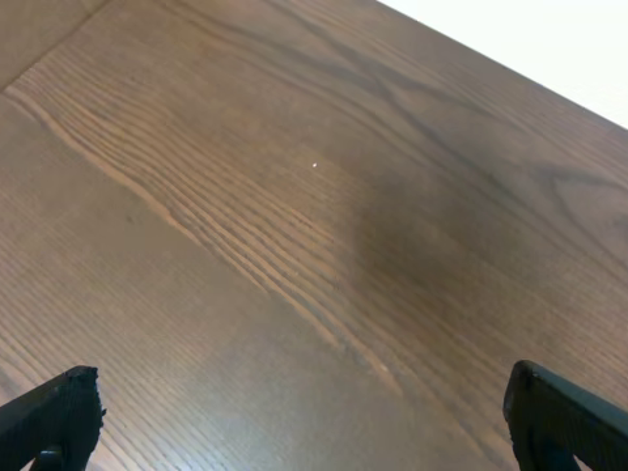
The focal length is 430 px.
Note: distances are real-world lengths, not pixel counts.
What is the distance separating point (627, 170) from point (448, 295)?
22.6 centimetres

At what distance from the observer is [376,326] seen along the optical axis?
367mm

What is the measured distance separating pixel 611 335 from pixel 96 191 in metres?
0.486

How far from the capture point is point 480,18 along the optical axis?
0.435 m

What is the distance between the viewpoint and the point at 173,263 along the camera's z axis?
0.384m

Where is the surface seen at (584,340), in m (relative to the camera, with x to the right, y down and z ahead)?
(0.228, 0.089, 0.367)

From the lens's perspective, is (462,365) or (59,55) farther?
(59,55)

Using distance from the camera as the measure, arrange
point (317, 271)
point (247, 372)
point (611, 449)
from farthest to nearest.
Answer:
1. point (317, 271)
2. point (247, 372)
3. point (611, 449)

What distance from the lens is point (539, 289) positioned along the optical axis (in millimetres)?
382

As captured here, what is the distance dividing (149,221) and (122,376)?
0.460ft

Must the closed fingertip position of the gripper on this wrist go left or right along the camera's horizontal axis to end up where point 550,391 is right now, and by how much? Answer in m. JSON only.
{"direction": "right", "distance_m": 0.051}

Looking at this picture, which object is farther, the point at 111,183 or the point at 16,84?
the point at 16,84

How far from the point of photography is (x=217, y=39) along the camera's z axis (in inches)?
18.78

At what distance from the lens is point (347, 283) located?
1.248 feet

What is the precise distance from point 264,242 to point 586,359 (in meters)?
0.291

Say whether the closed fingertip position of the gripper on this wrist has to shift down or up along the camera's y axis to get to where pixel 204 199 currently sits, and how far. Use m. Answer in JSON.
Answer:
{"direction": "up", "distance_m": 0.069}

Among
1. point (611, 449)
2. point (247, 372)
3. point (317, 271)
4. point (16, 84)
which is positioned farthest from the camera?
point (16, 84)

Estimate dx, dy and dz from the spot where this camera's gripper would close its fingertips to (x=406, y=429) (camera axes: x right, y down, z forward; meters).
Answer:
(0.078, 0.120, 0.244)

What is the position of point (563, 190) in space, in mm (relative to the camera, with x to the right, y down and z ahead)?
(239, -43, 417)

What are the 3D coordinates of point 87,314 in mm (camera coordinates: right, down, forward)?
(-201, 70, 365)

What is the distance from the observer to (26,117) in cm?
43.7

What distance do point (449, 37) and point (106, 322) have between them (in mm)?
461

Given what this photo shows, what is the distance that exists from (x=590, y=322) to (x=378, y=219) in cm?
20.1

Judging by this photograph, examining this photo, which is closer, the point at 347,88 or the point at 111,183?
the point at 111,183

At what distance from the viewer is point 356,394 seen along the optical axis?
1.140 feet

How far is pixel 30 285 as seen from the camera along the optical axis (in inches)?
14.70

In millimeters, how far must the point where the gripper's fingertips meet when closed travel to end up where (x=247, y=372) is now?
273
